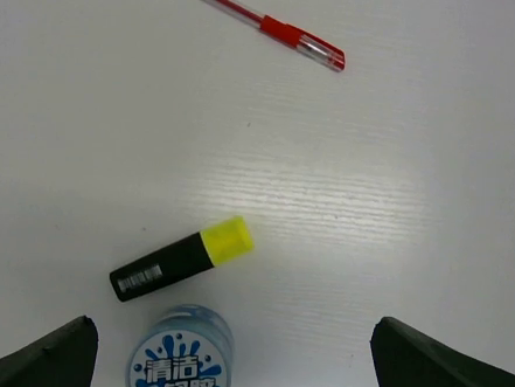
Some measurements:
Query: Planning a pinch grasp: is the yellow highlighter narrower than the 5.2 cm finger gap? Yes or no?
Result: yes
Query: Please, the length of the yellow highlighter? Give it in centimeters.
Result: Along its longest axis, the yellow highlighter measures 10.4 cm.
